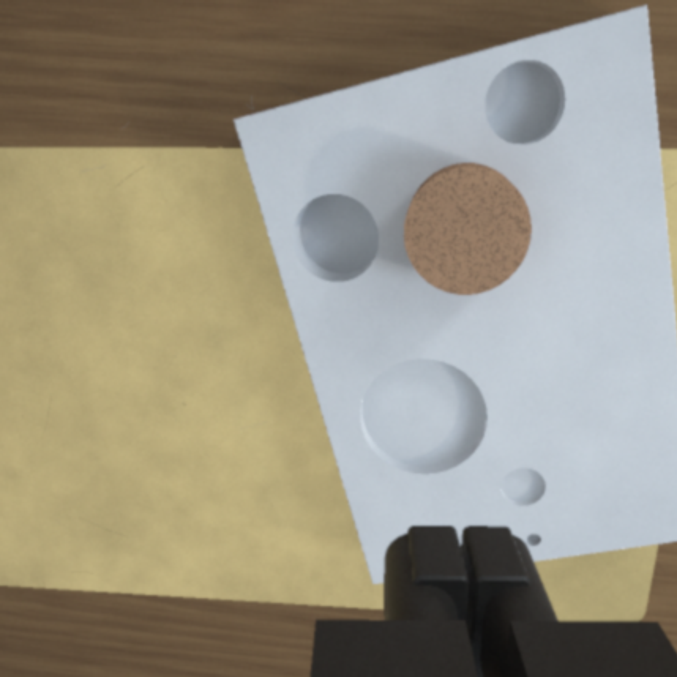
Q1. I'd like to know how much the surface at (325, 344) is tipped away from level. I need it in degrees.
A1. ~0°

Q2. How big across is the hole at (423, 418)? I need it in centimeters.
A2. ~5.3 cm

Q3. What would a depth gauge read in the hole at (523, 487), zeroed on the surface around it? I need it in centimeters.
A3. ~0.3 cm

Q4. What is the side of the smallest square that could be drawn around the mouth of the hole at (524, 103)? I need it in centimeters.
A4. ~2.7 cm

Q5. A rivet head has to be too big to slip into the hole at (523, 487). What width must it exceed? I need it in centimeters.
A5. ~1.9 cm

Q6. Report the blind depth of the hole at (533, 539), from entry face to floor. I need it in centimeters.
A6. ~0.4 cm

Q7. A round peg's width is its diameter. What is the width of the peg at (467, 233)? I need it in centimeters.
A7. ~4.4 cm

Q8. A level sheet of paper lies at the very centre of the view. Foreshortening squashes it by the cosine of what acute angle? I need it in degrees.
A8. ~20°

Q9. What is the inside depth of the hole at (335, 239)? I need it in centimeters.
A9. ~1.5 cm

